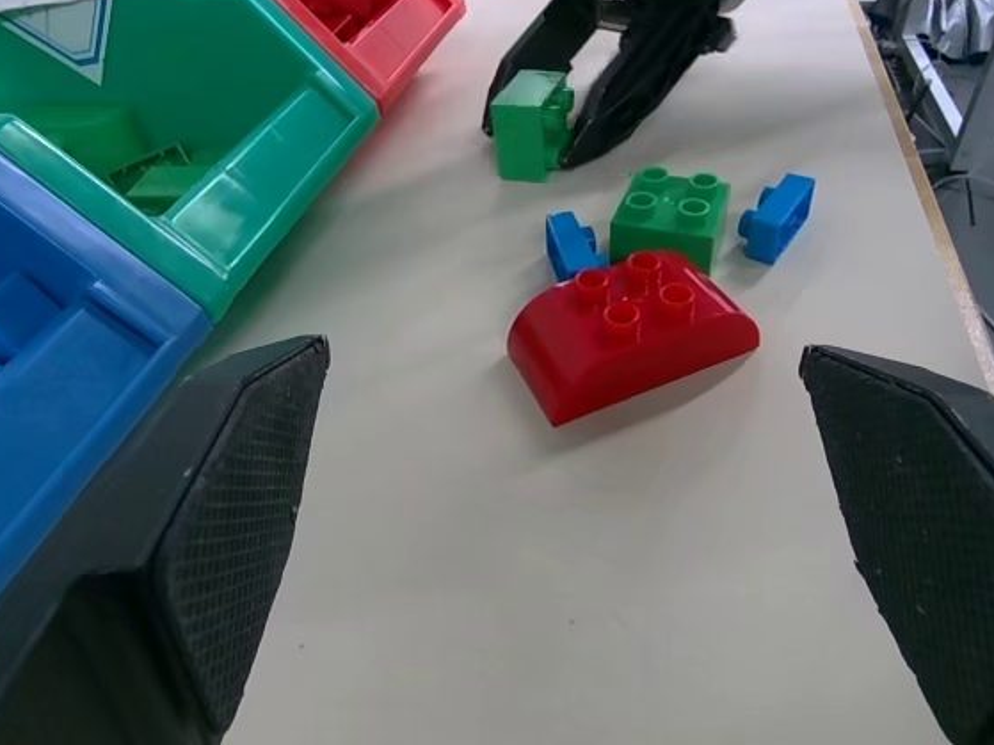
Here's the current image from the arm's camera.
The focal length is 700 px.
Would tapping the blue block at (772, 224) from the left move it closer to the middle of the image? no
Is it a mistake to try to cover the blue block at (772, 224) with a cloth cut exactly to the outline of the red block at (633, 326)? no
